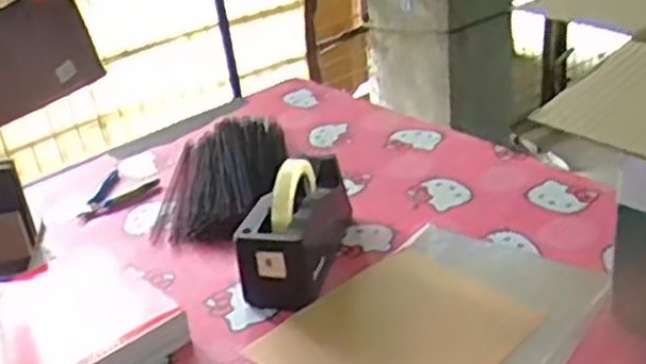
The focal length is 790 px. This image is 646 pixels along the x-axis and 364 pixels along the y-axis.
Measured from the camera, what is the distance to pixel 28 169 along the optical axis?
1845 mm

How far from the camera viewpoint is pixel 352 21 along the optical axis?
2521 mm

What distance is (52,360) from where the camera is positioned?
781 mm

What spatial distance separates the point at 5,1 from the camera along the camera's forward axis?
167.6cm

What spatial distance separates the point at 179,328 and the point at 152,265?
0.175 meters

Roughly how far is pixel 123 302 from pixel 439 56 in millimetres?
1482

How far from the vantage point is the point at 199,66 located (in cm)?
204.9

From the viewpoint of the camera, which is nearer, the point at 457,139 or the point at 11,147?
the point at 457,139

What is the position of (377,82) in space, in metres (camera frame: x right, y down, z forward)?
(0.175, -0.318, 2.528)

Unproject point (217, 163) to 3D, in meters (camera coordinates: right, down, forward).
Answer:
(-0.147, -0.026, 1.109)

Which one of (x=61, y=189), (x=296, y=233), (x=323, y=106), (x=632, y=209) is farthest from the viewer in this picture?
(x=323, y=106)

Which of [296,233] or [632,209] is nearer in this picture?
[632,209]

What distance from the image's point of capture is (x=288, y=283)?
83.9 cm

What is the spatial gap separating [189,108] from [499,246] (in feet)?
4.213

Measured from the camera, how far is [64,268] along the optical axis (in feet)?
3.164

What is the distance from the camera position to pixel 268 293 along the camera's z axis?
2.783ft

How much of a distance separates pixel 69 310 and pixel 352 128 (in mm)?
590

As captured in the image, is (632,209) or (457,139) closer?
(632,209)

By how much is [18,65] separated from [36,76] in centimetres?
4.2

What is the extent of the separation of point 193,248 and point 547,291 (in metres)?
0.424

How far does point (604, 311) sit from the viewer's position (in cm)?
81.6

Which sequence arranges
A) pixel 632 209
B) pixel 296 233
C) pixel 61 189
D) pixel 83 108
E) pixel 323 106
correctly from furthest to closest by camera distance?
pixel 83 108 → pixel 323 106 → pixel 61 189 → pixel 296 233 → pixel 632 209

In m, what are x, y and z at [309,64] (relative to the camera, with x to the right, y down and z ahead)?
(-0.038, -0.338, 2.276)
